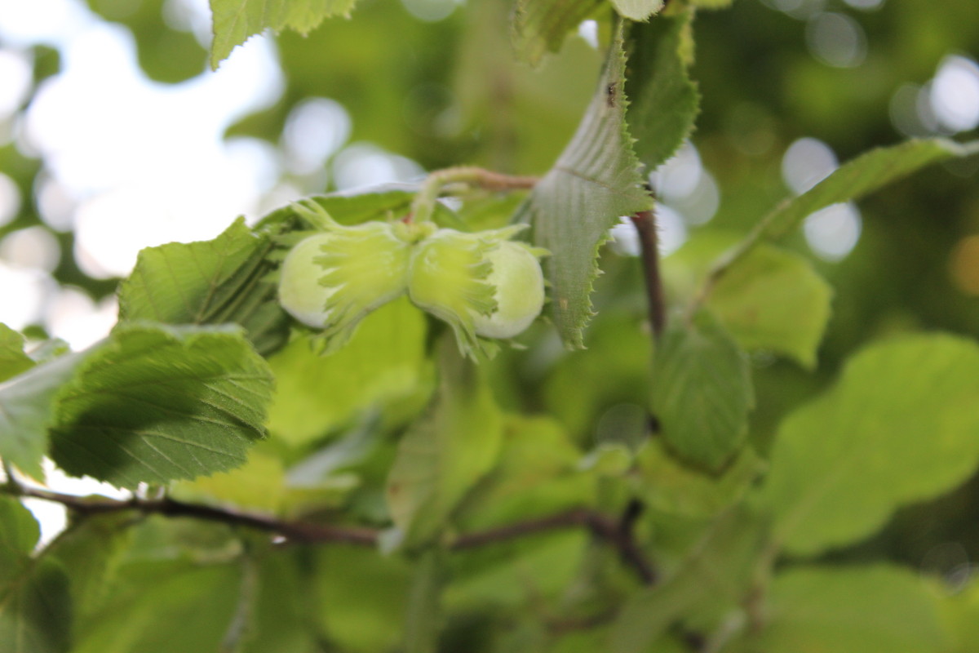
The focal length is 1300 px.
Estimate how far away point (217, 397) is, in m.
0.21
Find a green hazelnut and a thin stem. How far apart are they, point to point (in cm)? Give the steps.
Green hazelnut: pixel (343, 277), depth: about 21.3 cm
Thin stem: pixel (365, 535), depth: about 29.7 cm
Gap in the image plane: about 5.6 cm
Depth gap = 29.7 - 21.3 = 8.4 cm
Straight-line distance = sqrt(gap in the image plane^2 + depth gap^2) = sqrt(5.6^2 + 8.4^2) = 10.1 cm
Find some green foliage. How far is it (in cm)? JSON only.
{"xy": [587, 199], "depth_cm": 20.8}
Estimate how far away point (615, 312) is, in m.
0.39
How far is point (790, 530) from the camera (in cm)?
32.2
